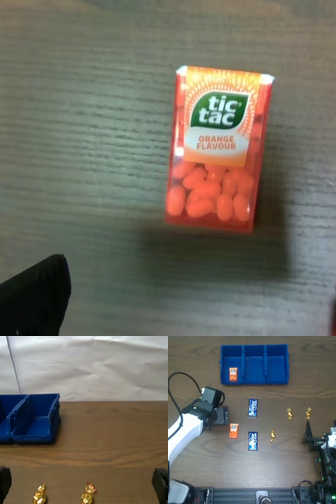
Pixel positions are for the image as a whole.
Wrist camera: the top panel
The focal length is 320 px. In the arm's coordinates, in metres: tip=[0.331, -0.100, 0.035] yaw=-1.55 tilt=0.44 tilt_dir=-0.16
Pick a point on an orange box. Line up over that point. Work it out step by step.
Orange box: pixel (218, 145)
Spot straight below the gripper: (195, 238)
Offset right in the image ≈ 0.008 m
Offset up in the image ≈ 0.042 m
Image right, in the arm's axes = (cos(yaw), sin(yaw)) = (cos(-1.55), sin(-1.55)) = (0.021, -1.000)
Image up, in the arm's axes = (-sin(yaw), cos(yaw)) = (1.000, 0.021)
Move = offset right × image right + offset up × image up = 0.008 × (0.021, -1.000) + 0.042 × (1.000, 0.021) = (0.042, -0.007) m
Goal = tip + move = (0.331, -0.100) + (0.042, -0.007) = (0.373, -0.107) m
Length of the move = √(0.042² + (-0.007)²) = 0.043 m
Lined up to begin with (within 0.02 m)? 0.043 ≥ 0.02, so no
